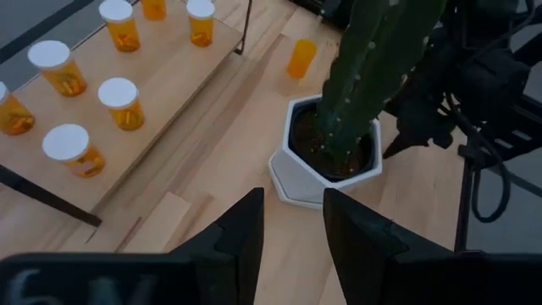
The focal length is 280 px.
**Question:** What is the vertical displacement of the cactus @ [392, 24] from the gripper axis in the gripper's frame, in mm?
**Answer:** up 77 millimetres

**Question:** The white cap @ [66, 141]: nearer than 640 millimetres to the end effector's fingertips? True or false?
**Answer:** true

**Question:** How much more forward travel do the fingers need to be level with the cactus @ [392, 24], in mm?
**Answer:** 117 millimetres

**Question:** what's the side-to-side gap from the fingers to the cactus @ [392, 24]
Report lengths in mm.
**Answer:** right 74 millimetres

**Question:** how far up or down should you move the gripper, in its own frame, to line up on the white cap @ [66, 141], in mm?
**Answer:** down 34 millimetres

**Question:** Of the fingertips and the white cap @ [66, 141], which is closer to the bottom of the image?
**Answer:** the fingertips

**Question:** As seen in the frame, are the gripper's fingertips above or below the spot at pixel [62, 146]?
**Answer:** below

